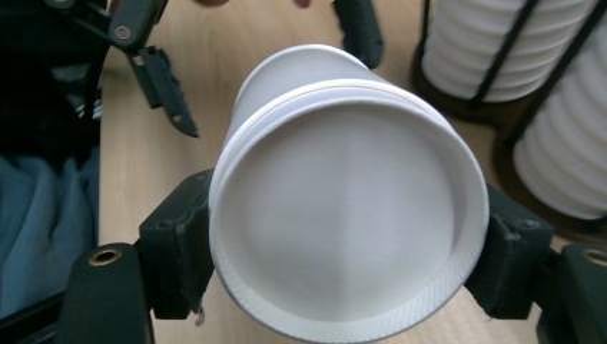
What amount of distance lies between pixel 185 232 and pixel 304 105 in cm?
3.8

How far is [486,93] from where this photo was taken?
8.37 inches

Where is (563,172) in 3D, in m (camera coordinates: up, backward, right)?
(-0.001, -0.164, 0.139)

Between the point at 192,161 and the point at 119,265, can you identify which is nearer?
the point at 119,265

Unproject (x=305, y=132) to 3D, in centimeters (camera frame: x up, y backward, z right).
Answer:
(0.9, -6.8, 0.1)

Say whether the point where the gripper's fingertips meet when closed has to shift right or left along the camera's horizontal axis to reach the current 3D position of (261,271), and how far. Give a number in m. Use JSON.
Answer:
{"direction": "left", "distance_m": 0.019}

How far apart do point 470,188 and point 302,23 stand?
0.295 metres

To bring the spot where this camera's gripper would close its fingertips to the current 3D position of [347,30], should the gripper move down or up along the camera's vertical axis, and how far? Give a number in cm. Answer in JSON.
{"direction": "up", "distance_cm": 8.4}

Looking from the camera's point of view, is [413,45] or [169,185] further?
[413,45]

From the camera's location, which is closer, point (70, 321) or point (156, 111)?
point (70, 321)

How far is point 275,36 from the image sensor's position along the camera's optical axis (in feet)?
1.037

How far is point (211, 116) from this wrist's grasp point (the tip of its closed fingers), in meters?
0.195

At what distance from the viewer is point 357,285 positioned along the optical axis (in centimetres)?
8.0

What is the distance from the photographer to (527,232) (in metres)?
0.070

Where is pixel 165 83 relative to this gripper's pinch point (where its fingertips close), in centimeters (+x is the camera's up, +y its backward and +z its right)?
(5.4, -5.4, -8.3)

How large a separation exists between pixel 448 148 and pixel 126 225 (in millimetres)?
240

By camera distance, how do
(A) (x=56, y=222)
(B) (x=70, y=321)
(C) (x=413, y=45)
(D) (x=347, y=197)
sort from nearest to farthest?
1. (B) (x=70, y=321)
2. (D) (x=347, y=197)
3. (A) (x=56, y=222)
4. (C) (x=413, y=45)

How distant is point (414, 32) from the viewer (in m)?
0.288

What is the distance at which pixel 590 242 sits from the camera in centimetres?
17.5

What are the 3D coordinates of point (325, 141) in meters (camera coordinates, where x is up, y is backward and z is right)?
(0.007, -0.069, 0.005)

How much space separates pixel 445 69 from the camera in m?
0.220

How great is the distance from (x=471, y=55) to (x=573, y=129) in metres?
0.076

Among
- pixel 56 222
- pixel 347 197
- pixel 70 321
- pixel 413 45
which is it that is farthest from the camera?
pixel 413 45

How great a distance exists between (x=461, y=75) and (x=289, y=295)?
0.656 feet

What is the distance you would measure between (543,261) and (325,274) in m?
0.051

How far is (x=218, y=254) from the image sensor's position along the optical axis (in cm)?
7.5

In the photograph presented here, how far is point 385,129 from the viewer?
68mm
